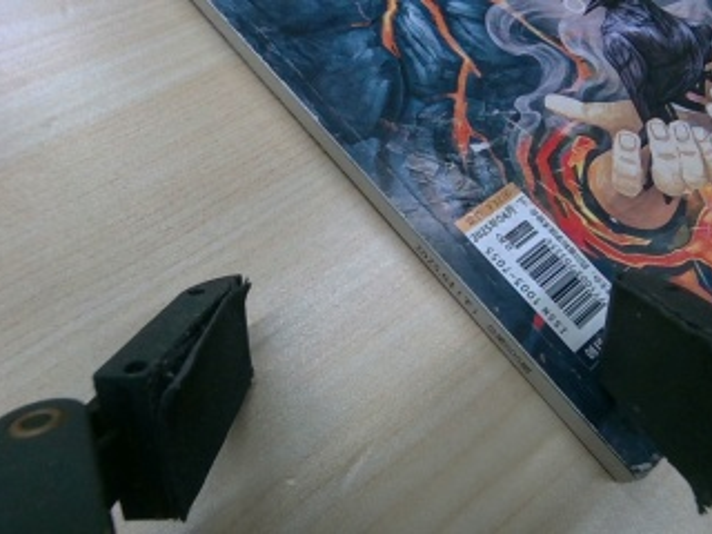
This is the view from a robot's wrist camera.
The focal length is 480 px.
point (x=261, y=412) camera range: 10.0 cm
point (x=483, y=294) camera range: 10.3 cm
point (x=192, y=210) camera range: 12.0 cm
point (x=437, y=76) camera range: 13.0 cm
